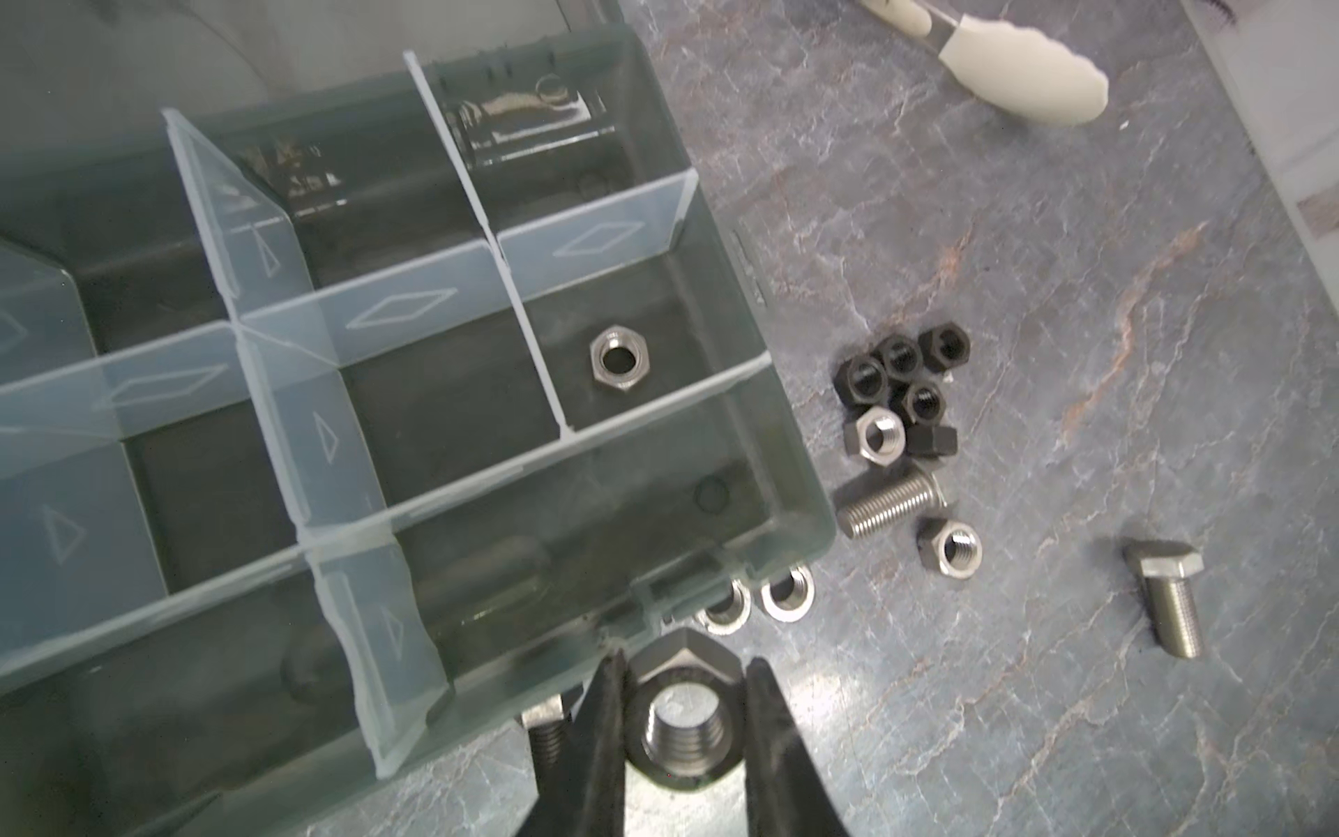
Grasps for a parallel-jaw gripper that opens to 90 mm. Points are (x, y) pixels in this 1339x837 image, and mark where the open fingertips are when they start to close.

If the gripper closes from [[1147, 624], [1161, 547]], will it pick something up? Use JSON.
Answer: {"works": false, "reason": "slips"}

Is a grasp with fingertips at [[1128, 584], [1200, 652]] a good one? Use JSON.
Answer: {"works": false, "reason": "slips"}

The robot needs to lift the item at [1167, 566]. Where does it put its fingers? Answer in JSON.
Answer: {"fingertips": [[1114, 605], [1186, 536]]}

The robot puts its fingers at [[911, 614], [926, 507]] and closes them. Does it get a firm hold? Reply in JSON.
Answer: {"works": false, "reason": "blocked"}

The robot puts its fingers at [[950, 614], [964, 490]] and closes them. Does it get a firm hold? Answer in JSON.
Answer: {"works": true}

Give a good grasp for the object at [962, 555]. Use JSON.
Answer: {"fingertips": [[923, 612], [963, 487]]}

